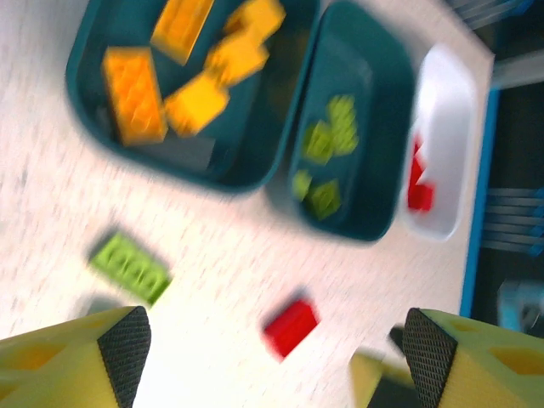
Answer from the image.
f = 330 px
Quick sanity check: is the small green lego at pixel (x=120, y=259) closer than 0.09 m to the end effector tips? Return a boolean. False
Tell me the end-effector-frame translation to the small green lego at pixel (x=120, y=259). Left by 0.126 m, then down by 0.088 m, then forward by 0.146 m
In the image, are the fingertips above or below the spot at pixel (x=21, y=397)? Above
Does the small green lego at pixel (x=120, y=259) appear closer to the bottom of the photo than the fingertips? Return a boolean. False
